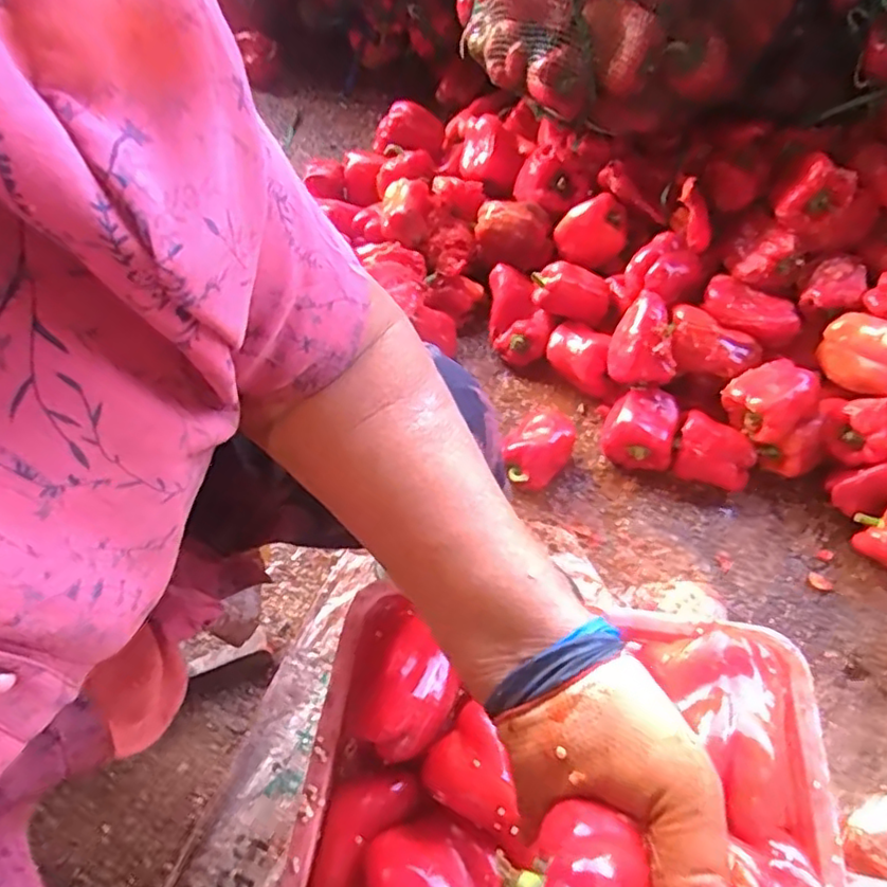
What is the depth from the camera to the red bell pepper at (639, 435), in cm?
86.9
